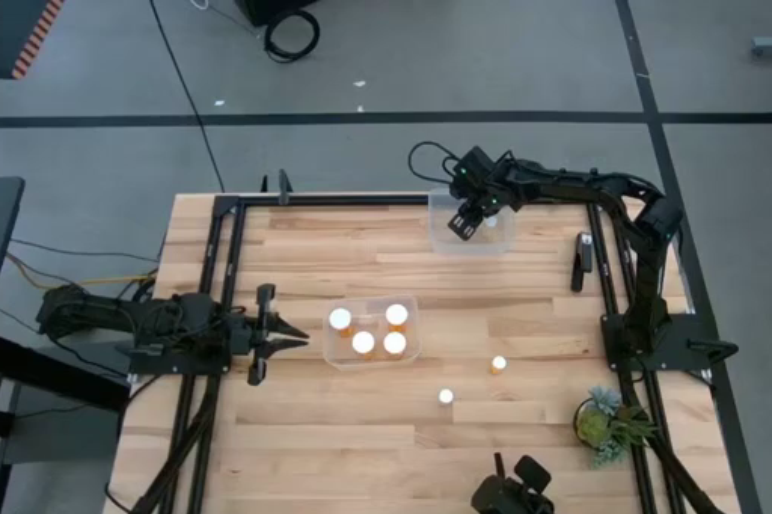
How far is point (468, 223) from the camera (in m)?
1.034
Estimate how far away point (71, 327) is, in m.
0.915
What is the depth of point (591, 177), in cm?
78.1
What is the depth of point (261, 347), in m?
0.861
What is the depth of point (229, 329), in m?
0.852
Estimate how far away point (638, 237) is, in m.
0.737
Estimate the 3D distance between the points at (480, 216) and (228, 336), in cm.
56.9
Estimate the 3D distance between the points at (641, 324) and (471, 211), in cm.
41.2
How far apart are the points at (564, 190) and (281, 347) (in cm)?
56.8
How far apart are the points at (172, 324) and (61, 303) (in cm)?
21.6
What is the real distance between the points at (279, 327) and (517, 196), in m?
0.496
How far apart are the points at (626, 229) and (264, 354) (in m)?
0.641
